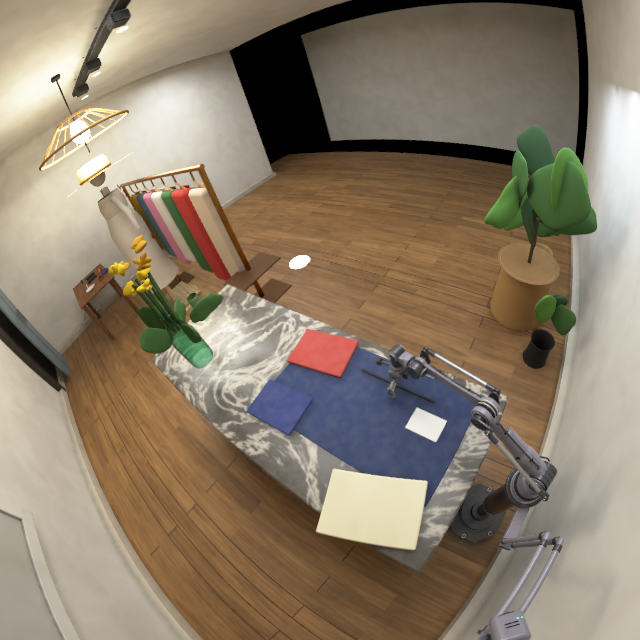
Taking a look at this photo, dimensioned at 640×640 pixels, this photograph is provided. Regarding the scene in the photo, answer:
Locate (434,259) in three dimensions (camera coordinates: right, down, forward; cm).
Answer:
(123.8, -65.4, 305.0)

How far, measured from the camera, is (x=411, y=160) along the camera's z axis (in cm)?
525.6

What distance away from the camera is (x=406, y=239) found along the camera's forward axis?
11.203ft

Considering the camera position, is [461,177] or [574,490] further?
[461,177]

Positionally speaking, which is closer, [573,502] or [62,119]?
[573,502]

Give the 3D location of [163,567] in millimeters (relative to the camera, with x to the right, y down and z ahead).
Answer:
(-1180, 1865, 1501)

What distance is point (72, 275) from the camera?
3785mm

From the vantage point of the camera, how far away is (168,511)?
183.8 centimetres

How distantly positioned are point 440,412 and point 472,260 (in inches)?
92.70

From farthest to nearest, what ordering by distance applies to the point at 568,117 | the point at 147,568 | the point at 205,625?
the point at 568,117
the point at 147,568
the point at 205,625

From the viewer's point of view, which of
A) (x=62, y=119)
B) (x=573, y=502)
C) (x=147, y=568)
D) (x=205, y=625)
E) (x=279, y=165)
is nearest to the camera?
(x=573, y=502)

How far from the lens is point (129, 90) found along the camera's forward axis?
3.302m

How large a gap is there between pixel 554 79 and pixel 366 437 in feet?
22.794

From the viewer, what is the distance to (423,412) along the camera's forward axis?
1122 mm

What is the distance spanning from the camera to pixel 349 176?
5.257 meters

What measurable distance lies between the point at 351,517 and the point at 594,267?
254.5cm

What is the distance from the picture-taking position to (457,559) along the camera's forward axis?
1.241 m

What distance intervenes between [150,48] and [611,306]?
5.120 meters

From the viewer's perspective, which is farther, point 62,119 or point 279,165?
point 279,165

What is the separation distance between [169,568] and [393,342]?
2.592m

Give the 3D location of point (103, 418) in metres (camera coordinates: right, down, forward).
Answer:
(-2.447, 1.113, 2.660)

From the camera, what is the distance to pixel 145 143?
3.995 meters

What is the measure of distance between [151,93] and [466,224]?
5.549 meters
